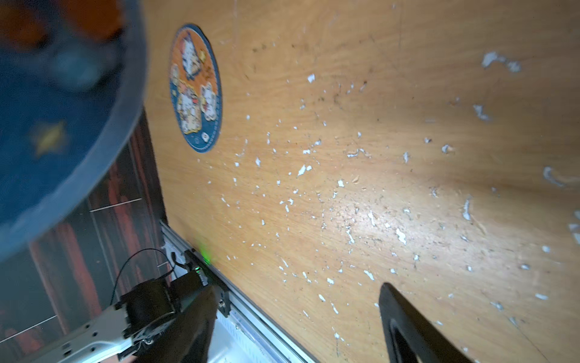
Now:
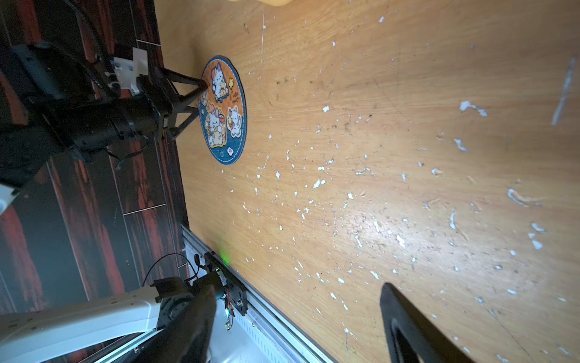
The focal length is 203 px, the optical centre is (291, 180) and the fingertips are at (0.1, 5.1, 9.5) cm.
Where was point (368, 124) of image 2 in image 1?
[362, 94]
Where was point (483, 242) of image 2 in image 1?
[505, 236]
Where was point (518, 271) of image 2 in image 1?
[551, 271]
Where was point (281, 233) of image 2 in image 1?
[263, 229]
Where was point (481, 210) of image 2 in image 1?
[506, 196]
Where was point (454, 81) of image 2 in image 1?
[476, 26]
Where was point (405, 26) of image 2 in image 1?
out of view
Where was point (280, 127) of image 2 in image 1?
[259, 105]
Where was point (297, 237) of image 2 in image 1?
[281, 232]
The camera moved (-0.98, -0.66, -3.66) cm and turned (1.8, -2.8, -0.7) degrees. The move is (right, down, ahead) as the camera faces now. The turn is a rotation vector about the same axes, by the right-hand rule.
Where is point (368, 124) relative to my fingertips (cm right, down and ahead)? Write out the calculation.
Same point in image 1: (362, 94)
Lens distortion: small
Corrected for the turn = (362, 94) rotated by (-1.8, 2.8, 0.7) degrees = (373, 101)
Shift in y = 101 − 124 = -23 px
Pixels from centre = 101 − 180 = -79 px
Depth = (focal length × move down − pixels from centre × move ahead) ÷ shift = (203 × (-0.66) − (-79) × (-3.66)) ÷ (-23) = (-133.98 − 289.14) ÷ (-23) = -423.12 ÷ (-23) = 18.4 cm
Right of the camera ≈ 7.0 cm
Down from the camera ≈ -4.7 cm
From the fingertips = (right, down, depth) − fingertips = (7.0, -4.7, 18.4) − (0.1, 5.1, 9.5) = (6.9, -9.8, 8.9) cm
Would the fingertips close on that exact spot? no
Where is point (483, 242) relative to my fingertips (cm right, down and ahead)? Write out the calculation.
Same point in image 1: (505, 236)
Lens distortion: small
Corrected for the turn = (505, 236) rotated by (-1.8, 2.8, 0.7) degrees = (529, 249)
Shift in x = 529 − 483 = 46 px
Pixels from centre = 529 − 291 = 238 px
Depth = (focal length × move right − pixels from centre × move ahead) ÷ shift = (203 × (-0.98) − 238 × (-3.66)) ÷ 46 = (-198.94 − (-871.08)) ÷ 46 = 672.14 ÷ 46 = 14.6 cm
Right of the camera ≈ 13.8 cm
Down from the camera ≈ 4.2 cm
From the fingertips = (right, down, depth) − fingertips = (13.8, 4.2, 14.6) − (0.1, 5.1, 9.5) = (13.7, -0.9, 5.1) cm
Would the fingertips close on that exact spot? no
